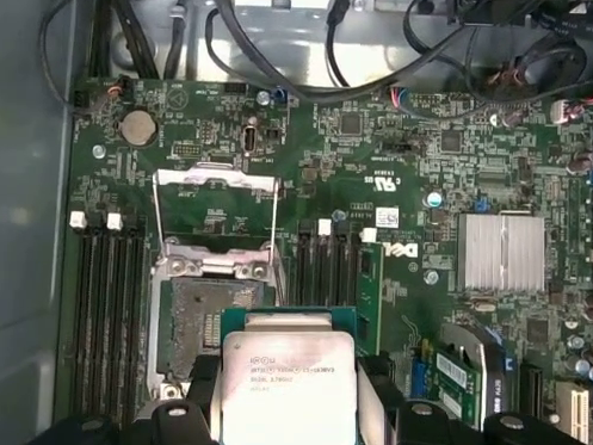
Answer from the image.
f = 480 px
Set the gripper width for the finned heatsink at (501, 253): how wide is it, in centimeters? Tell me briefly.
To grasp the finned heatsink at (501, 253), the gripper must open about 4.5 cm.

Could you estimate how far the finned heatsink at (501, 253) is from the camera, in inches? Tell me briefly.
The camera sees the finned heatsink at (501, 253) at a depth of 10.1 in.

